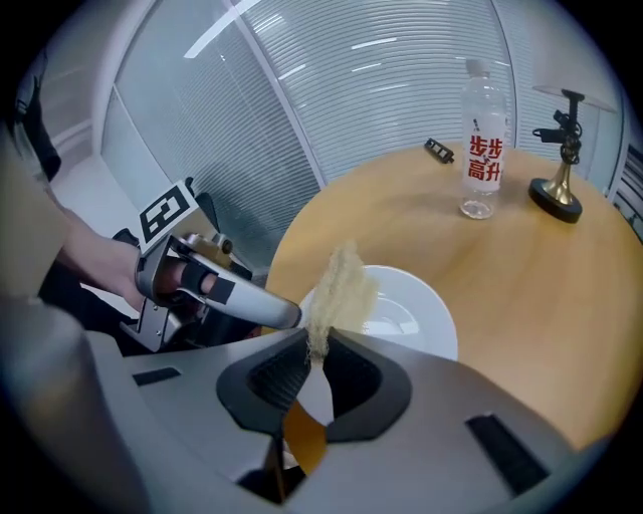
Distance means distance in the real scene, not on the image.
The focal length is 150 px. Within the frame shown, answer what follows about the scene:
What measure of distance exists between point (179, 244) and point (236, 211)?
1092mm

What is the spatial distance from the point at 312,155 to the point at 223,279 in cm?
73.8

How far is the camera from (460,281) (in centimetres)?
13.7

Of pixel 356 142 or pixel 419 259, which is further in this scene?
pixel 356 142

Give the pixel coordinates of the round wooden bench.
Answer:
(502, 292)

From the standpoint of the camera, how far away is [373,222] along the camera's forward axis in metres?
0.27

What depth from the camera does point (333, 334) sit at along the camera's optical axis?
0.09 meters

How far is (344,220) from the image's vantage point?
0.31 metres

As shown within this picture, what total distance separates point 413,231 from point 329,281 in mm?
184

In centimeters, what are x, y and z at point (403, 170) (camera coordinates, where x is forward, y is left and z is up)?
(38.5, -24.5, 25.2)

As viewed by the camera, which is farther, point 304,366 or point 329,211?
point 329,211

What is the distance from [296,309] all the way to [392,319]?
0.10 meters

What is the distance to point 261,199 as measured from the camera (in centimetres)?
91.2

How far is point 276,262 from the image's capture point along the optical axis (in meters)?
0.30

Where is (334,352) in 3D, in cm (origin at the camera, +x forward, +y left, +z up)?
(8.5, -0.8, -6.1)

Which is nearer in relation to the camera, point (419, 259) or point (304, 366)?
point (304, 366)

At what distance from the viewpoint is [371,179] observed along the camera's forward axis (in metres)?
0.42

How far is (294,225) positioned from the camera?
15.36 inches
